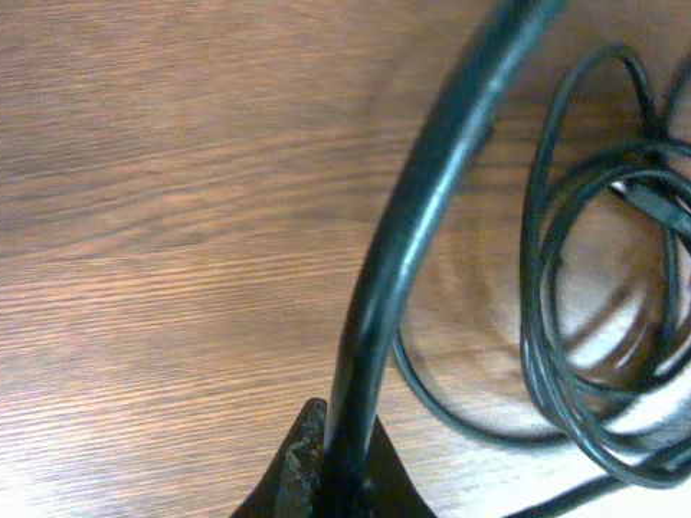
- Estimate depth: the spot at pixel (81, 226). Answer in meters. Reply in plain English.
- I'd say 0.183 m.
- How far off is the spot at pixel (438, 85) from whoever took this picture (meters)? Reply in plain English.
- Looks like 0.203 m.
- Compute the depth of the spot at pixel (81, 489) in camera coordinates. Answer in meters. Reply in plain English.
- 0.185 m, roughly.
